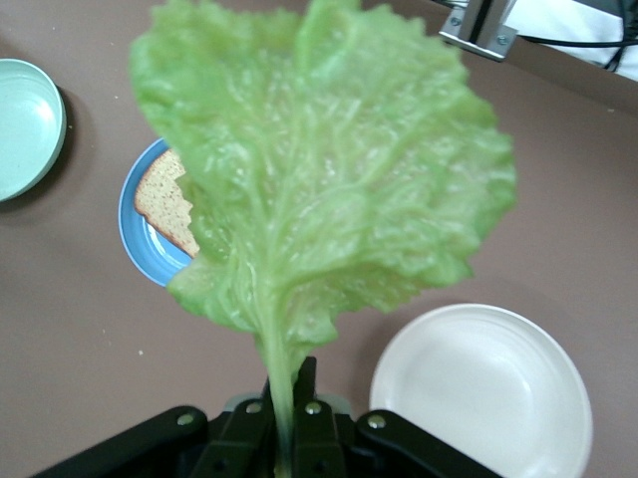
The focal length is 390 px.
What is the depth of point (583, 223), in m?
0.40
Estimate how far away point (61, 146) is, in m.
0.48
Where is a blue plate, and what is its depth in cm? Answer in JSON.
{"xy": [158, 259], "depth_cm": 43.8}
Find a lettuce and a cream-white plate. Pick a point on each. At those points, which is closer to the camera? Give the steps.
Lettuce: pixel (349, 178), depth ≈ 10.4 cm
Cream-white plate: pixel (473, 372), depth ≈ 38.4 cm
Comparison: 10.4 < 38.4
Closer: lettuce
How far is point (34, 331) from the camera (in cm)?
46.1
